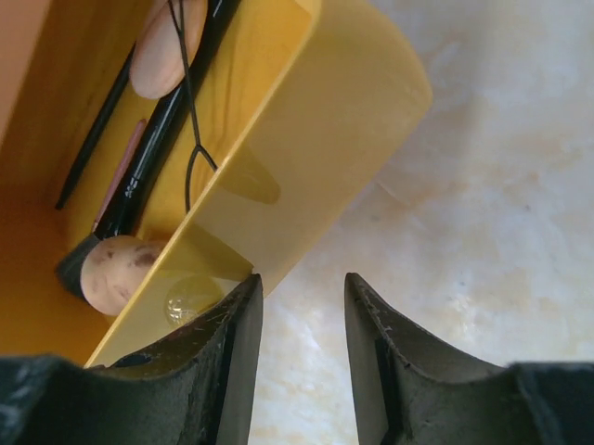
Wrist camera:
Prompt: What's the camera depth reading for the spot at pixel x=461, y=144 (cm)?
Response: 22.4 centimetres

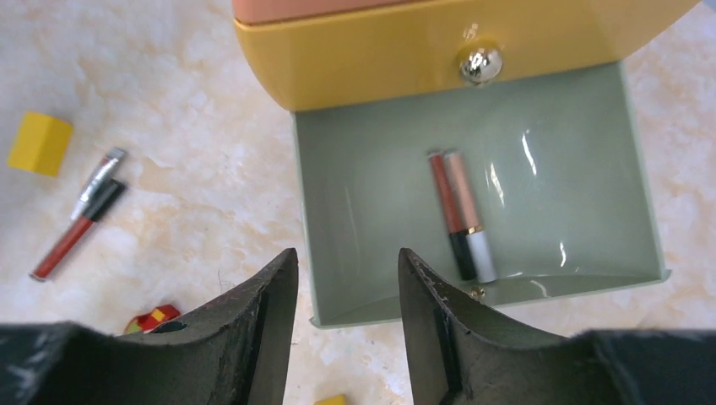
Prompt: What's the camera depth reading for the spot at pixel x=72, y=376 (cm)?
Response: 3.4 centimetres

